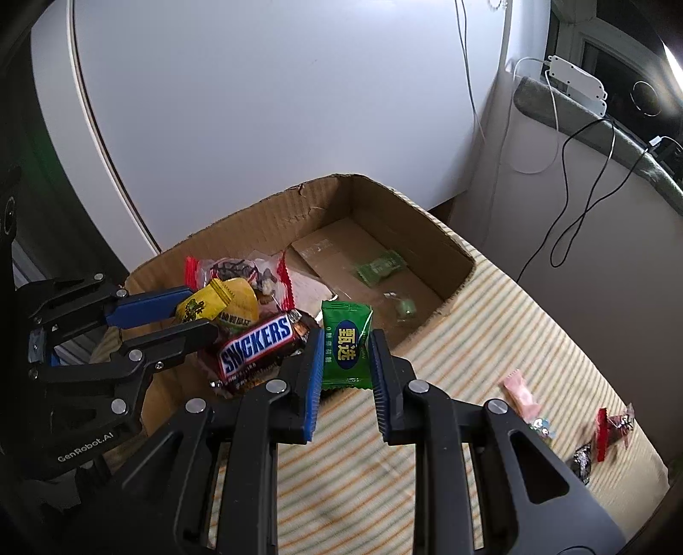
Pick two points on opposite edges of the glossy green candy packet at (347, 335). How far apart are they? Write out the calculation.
Actual size ~ 4.1 cm
Edges: (347, 302), (347, 387)
Size in pixels = 387 - 302 = 85 px
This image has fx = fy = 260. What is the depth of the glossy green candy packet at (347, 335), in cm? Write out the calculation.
Distance from the camera = focal length * actual size / size in pixels = 260 * 4.1 / 85 = 12.5 cm
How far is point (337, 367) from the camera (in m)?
0.114
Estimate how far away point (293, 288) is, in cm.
20.0
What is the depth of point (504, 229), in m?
0.525
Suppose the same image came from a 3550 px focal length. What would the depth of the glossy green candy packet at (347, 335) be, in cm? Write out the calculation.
Distance from the camera = focal length * actual size / size in pixels = 3550 * 4.1 / 85 = 171.2 cm
